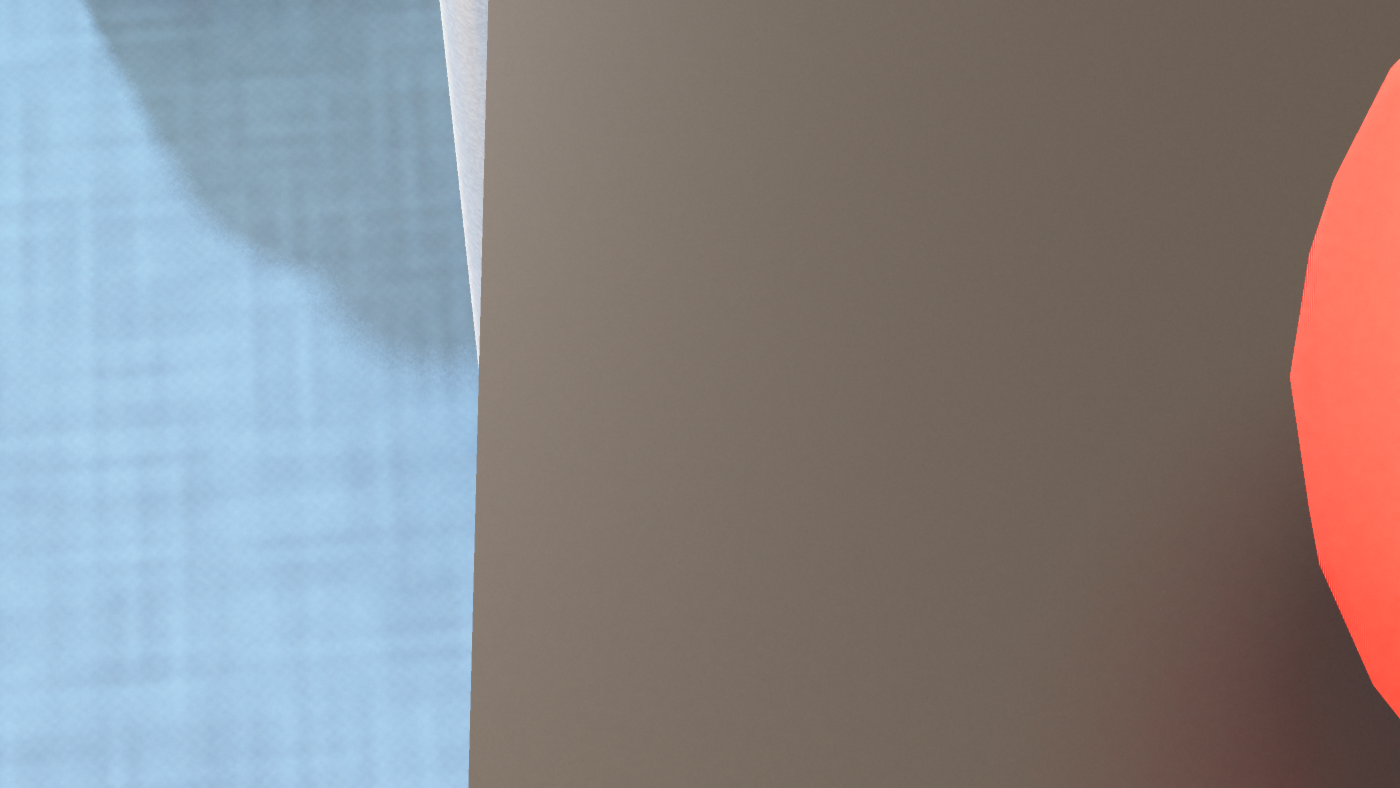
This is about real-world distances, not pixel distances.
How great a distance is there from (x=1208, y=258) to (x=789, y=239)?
2.7cm

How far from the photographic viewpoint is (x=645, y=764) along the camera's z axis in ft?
0.620

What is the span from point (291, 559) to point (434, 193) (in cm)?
5.8

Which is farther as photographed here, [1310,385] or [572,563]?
[572,563]

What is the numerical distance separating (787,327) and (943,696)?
27mm

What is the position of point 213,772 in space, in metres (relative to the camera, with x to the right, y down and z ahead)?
(-0.061, 0.047, 0.406)

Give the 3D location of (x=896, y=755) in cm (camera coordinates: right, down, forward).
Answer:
(1.1, 2.1, 18.9)

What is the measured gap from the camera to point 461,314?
0.438m

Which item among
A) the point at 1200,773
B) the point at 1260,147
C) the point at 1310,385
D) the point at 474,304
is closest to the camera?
the point at 1310,385

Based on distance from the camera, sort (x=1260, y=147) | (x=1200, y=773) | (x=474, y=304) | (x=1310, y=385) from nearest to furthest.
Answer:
(x=1310, y=385) → (x=1200, y=773) → (x=1260, y=147) → (x=474, y=304)

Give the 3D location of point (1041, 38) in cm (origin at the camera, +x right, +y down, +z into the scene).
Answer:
(2.3, -2.3, 21.4)

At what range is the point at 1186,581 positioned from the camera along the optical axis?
19.5 cm

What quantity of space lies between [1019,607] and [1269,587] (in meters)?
0.015

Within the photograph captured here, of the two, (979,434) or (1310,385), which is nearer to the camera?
(1310,385)

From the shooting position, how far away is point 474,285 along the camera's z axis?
0.905 feet

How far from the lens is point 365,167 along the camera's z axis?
1.475ft

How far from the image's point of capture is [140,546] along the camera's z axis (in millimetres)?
421

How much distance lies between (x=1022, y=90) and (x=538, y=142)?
0.032 meters

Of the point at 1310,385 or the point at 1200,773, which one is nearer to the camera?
the point at 1310,385

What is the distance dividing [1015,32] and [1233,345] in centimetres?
2.7

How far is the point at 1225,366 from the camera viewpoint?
7.95 inches

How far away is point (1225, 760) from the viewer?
7.46 inches

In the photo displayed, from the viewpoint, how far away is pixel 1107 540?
0.644 feet
